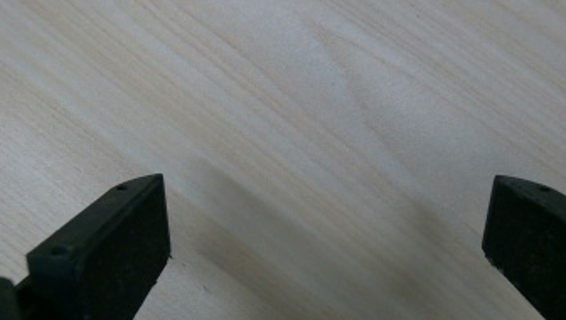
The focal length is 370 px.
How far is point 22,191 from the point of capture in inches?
4.69

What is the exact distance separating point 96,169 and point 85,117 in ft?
0.058

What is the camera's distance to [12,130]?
12.1 centimetres

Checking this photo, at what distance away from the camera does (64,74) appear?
0.122m

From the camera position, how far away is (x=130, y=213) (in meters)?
0.073

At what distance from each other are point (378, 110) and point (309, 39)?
33 millimetres

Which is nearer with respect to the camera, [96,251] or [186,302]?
[96,251]

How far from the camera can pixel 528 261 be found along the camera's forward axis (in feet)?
0.256

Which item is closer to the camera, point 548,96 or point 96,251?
point 96,251

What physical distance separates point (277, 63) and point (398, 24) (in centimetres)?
4.2

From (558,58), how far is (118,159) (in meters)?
0.148

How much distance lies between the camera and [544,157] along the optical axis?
116mm

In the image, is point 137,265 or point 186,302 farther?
point 186,302

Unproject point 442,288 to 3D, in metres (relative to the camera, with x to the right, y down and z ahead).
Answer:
(0.050, 0.041, 0.113)

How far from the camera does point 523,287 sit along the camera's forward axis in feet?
0.263

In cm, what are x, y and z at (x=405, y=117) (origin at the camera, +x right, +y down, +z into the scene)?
(4.0, -1.4, 11.8)

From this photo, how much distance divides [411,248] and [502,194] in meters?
0.037

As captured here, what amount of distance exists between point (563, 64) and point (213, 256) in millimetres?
131

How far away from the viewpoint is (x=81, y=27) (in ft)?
0.406

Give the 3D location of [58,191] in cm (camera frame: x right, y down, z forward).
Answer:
(-7.2, 1.0, 11.9)

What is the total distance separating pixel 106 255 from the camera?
0.065m
